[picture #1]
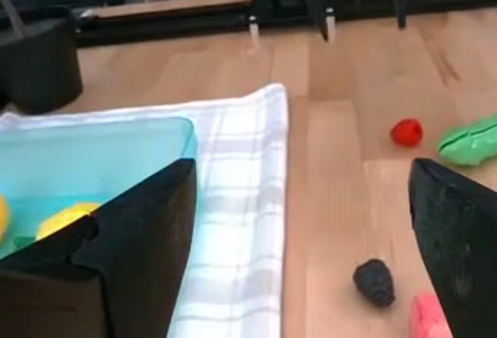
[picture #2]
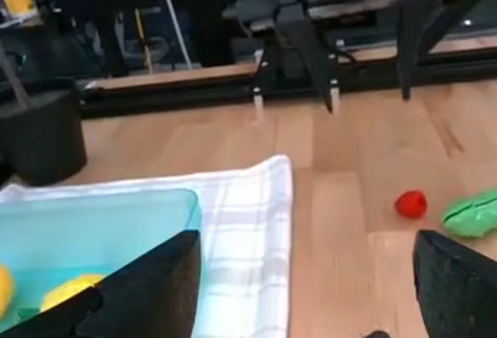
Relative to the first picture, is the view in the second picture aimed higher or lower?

higher

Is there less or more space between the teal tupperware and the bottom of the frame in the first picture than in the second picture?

more

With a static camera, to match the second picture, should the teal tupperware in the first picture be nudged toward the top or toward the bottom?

toward the bottom

